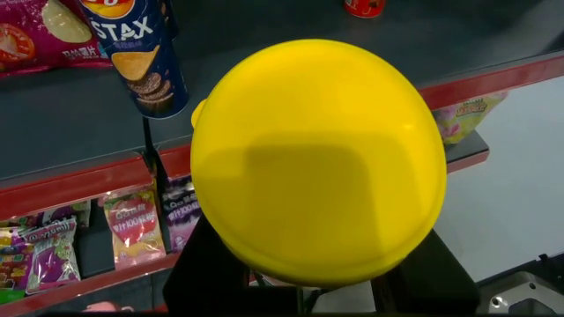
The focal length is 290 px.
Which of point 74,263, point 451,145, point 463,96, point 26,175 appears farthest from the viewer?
point 451,145

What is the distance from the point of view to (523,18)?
0.518 metres

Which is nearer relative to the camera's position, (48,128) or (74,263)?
(48,128)

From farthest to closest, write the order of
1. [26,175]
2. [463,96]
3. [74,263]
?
[74,263]
[463,96]
[26,175]

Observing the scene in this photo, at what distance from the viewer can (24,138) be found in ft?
1.095

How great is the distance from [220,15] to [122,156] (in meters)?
0.276

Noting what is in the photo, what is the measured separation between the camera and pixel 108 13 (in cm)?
23.3

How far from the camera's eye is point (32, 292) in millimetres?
591

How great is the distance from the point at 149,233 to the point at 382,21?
0.653 meters

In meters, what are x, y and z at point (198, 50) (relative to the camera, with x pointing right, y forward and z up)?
(-0.124, 0.411, 0.161)

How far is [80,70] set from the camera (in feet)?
1.277

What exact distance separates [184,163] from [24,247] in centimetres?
56.8

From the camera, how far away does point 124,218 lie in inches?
26.16

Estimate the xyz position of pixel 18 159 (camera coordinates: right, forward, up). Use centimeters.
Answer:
(-30.2, 31.9, 0.4)

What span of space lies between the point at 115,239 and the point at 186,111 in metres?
0.474

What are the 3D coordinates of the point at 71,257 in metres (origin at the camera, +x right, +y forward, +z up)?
(-0.468, 0.622, -0.207)

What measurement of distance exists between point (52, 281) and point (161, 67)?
592 millimetres

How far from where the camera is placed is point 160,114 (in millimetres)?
341

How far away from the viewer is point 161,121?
344mm

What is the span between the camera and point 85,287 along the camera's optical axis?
625mm

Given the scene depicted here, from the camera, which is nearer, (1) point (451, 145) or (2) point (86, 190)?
(2) point (86, 190)

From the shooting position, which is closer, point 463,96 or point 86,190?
point 86,190

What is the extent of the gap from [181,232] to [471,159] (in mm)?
866
